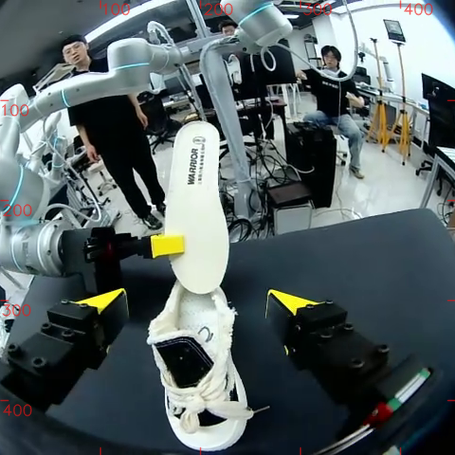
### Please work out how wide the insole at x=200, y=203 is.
70 millimeters

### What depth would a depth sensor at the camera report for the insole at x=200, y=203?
248 millimeters

